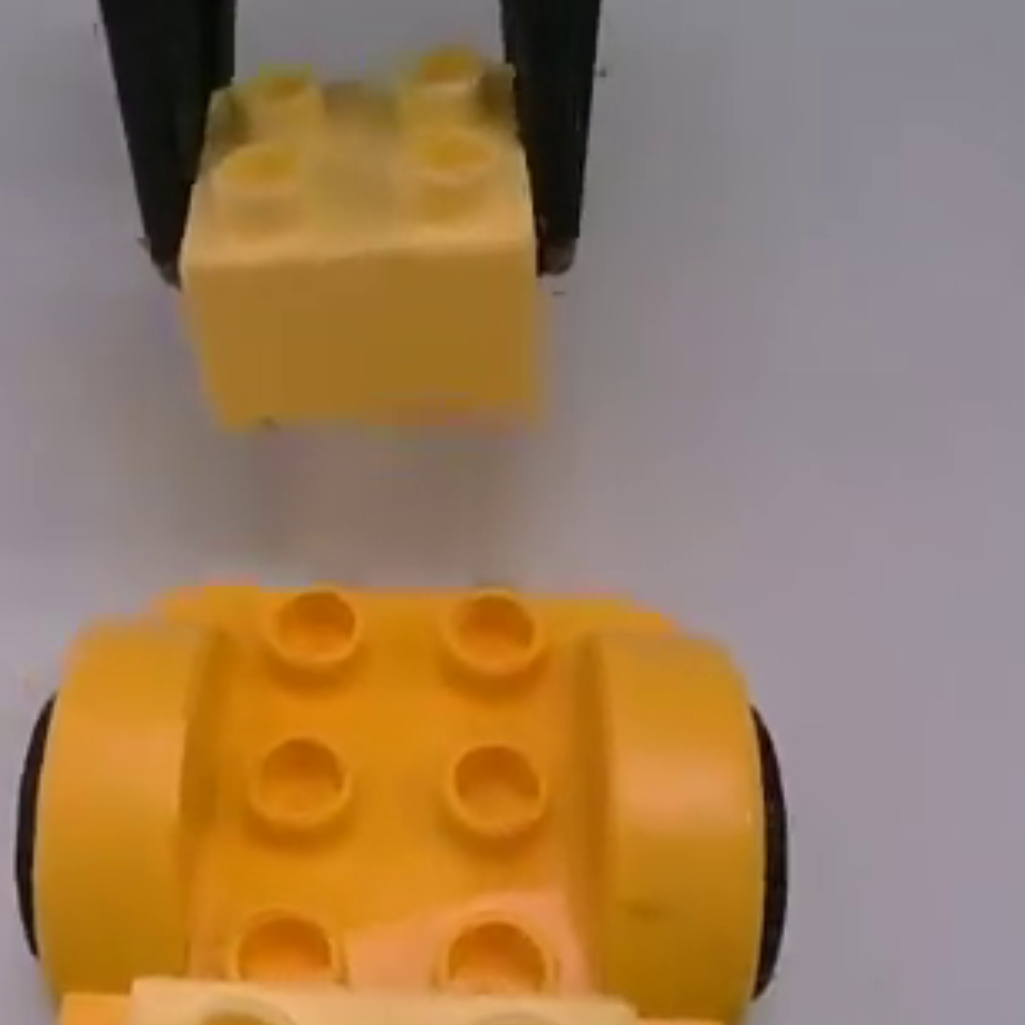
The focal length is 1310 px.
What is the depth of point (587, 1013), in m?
0.080
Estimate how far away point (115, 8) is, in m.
0.122
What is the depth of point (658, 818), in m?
0.097
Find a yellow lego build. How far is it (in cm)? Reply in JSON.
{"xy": [360, 229], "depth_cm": 11.8}
